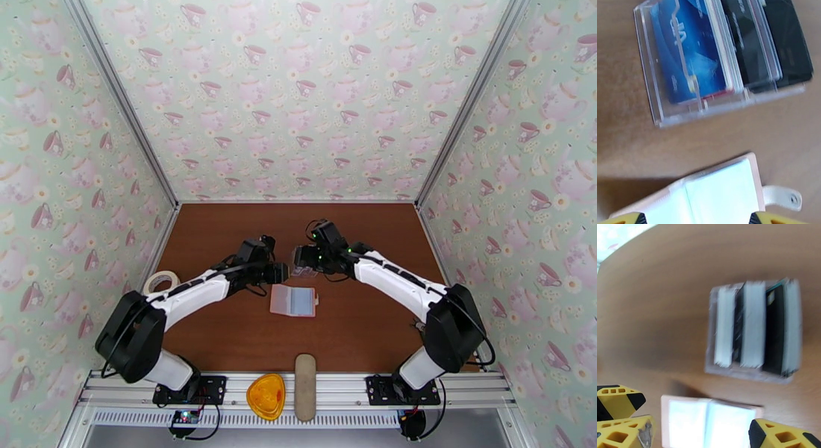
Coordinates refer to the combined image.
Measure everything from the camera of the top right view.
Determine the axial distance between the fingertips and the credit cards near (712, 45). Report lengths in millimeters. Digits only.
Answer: 100
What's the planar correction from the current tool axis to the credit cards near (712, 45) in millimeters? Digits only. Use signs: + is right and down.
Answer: +5, -46
